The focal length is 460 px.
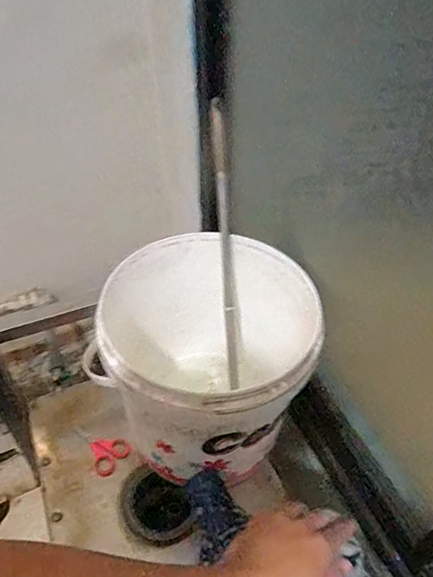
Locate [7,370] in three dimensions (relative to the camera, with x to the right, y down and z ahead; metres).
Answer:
(-0.575, 0.227, 1.259)

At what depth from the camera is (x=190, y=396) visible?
532mm

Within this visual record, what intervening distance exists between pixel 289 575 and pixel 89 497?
441mm

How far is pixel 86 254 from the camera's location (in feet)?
3.810

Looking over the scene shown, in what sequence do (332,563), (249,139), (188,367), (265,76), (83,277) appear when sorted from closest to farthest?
1. (332,563)
2. (265,76)
3. (249,139)
4. (188,367)
5. (83,277)

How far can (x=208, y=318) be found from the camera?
85.5cm

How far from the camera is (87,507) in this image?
2.410 feet

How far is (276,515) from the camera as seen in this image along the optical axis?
0.469m

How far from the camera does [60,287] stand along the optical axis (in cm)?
116.4

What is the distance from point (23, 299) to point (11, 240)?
174 mm

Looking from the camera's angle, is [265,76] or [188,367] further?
[188,367]

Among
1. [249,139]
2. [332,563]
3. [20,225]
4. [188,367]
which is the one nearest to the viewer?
[332,563]

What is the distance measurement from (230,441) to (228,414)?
0.096 metres

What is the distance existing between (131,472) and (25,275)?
56.8 centimetres

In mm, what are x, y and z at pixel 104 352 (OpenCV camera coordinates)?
(-141, 80, 574)

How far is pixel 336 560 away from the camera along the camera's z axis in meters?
0.452

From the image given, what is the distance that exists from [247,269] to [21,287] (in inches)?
25.14

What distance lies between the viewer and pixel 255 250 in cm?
72.7

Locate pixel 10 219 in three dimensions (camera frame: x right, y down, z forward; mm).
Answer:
(-475, -160, 1056)

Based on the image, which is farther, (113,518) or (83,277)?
(83,277)

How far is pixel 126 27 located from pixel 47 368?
89.9cm

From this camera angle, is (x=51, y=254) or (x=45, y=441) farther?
(x=51, y=254)

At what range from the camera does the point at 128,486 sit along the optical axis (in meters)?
0.750
